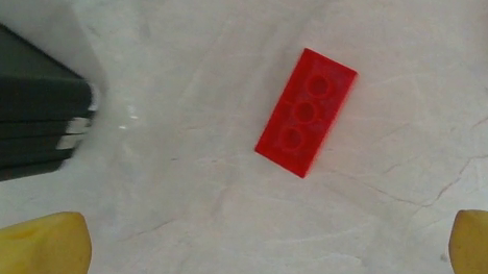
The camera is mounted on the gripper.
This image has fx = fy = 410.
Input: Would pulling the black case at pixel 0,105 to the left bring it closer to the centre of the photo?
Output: No.
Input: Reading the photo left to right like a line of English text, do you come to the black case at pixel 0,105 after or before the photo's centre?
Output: Before.
